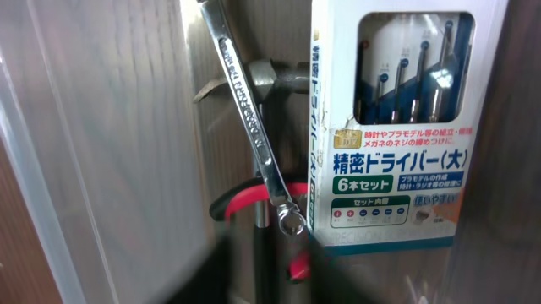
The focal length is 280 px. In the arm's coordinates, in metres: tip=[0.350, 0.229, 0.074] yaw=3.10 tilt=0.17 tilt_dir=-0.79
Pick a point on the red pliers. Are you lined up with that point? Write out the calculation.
Red pliers: pixel (241, 201)
Where the gripper would land: (281, 182)
Error right in the image ≈ -0.022 m
Error up in the image ≈ -0.013 m
Image right, in the arm's axes = (cos(yaw), sin(yaw)) = (cos(3.10), sin(3.10)) = (-0.999, 0.042)
Image up, in the arm's axes = (-sin(yaw), cos(yaw)) = (-0.042, -0.999)
Move = error right * image right + error up * image up = -0.022 * (-0.999, 0.042) + (-0.013) * (-0.042, -0.999) = (0.023, 0.012) m
Goal = tip + move = (0.350, 0.229) + (0.023, 0.012) = (0.373, 0.241) m
Length of the move = sqrt(0.023^2 + 0.012^2) = 0.026 m
Lined up (within 0.02 m)? 0.026 >= 0.02, so no
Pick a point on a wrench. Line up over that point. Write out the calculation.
Wrench: pixel (249, 110)
Where the gripper would land: (281, 182)
Error right in the image ≈ -0.018 m
Error up in the image ≈ 0.039 m
Image right, in the arm's axes = (cos(yaw), sin(yaw)) = (cos(3.10), sin(3.10)) = (-0.999, 0.042)
Image up, in the arm's axes = (-sin(yaw), cos(yaw)) = (-0.042, -0.999)
Move = error right * image right + error up * image up = -0.018 * (-0.999, 0.042) + 0.039 * (-0.042, -0.999) = (0.016, -0.040) m
Goal = tip + move = (0.350, 0.229) + (0.016, -0.040) = (0.366, 0.189) m
Length of the move = sqrt(0.016^2 + (-0.040)^2) = 0.043 m
Lined up before the move (within 0.02 m)? 0.043 >= 0.02, so no
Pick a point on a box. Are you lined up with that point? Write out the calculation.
Box: pixel (397, 127)
Where the gripper would land: (281, 182)
Error right in the image ≈ 0.052 m
Error up in the image ≈ 0.035 m
Image right, in the arm's axes = (cos(yaw), sin(yaw)) = (cos(3.10), sin(3.10)) = (-0.999, 0.042)
Image up, in the arm's axes = (-sin(yaw), cos(yaw)) = (-0.042, -0.999)
Move = error right * image right + error up * image up = 0.052 * (-0.999, 0.042) + 0.035 * (-0.042, -0.999) = (-0.053, -0.033) m
Goal = tip + move = (0.350, 0.229) + (-0.053, -0.033) = (0.297, 0.196) m
Length of the move = sqrt((-0.053)^2 + (-0.033)^2) = 0.062 m
Lined up (within 0.02 m)? 0.062 >= 0.02, so no
